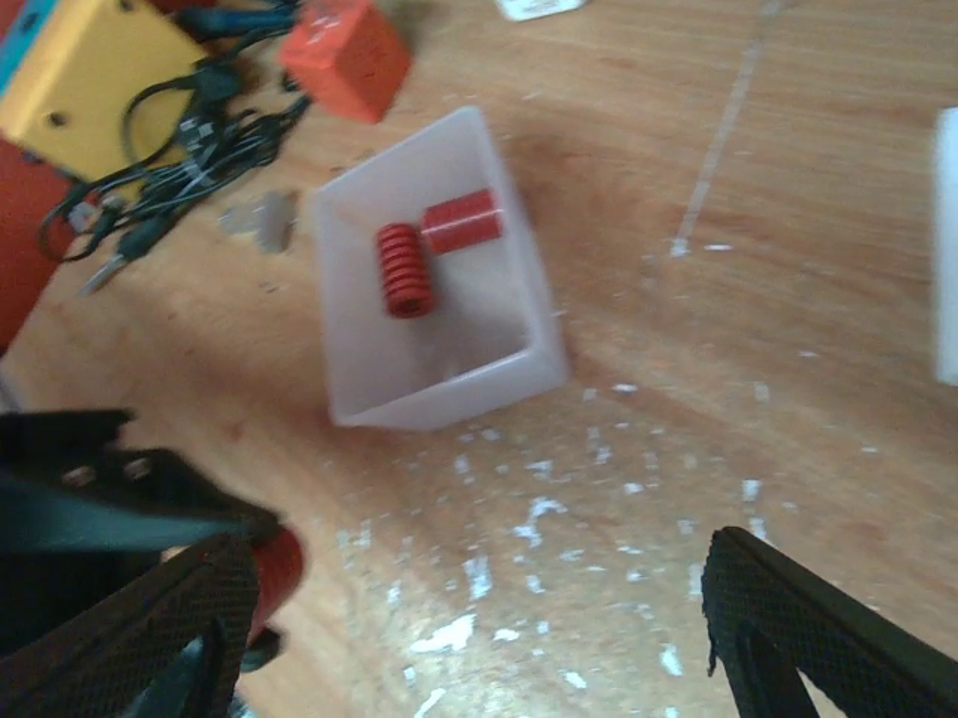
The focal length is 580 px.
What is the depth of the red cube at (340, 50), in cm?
39.3
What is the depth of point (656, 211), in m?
0.313
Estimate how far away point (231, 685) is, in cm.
8.8
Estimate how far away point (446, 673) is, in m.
0.292
